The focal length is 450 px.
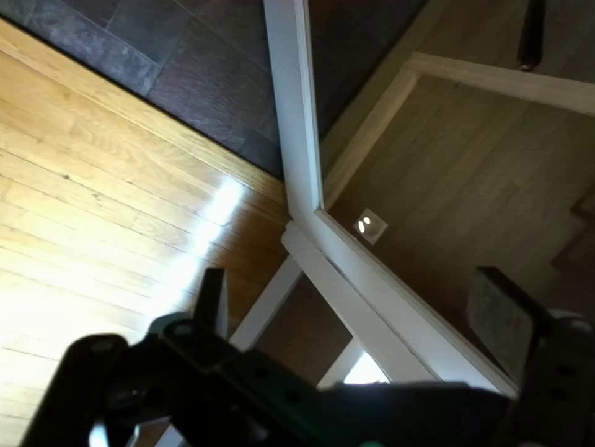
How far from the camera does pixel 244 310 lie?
156.8cm

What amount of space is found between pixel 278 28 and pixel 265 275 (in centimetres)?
77.9

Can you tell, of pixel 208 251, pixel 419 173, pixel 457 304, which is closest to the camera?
pixel 457 304

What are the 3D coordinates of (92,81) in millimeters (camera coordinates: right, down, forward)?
(-495, -342, 1068)

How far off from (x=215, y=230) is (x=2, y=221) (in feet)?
1.87

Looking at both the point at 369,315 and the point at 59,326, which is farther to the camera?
the point at 59,326

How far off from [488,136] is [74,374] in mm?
1084

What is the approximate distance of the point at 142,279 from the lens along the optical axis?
1345mm

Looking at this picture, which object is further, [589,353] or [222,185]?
[222,185]

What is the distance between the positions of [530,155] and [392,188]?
334 millimetres

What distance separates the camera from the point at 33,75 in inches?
39.84

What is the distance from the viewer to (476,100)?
110.8 centimetres

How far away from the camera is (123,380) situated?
0.337ft

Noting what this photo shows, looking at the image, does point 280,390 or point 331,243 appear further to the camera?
point 331,243

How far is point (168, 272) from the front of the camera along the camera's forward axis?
137.1cm

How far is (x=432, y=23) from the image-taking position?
1349mm

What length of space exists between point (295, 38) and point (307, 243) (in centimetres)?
55.9

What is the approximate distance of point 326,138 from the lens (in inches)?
54.43

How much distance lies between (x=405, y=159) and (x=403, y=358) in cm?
52.0

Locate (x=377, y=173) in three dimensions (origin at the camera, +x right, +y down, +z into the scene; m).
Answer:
(0.216, -0.137, 1.265)

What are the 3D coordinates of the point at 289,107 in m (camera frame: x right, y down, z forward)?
(-0.024, -0.305, 1.202)

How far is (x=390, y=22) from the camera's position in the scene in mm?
1299

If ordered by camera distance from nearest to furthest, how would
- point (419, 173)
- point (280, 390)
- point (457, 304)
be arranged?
point (280, 390), point (457, 304), point (419, 173)
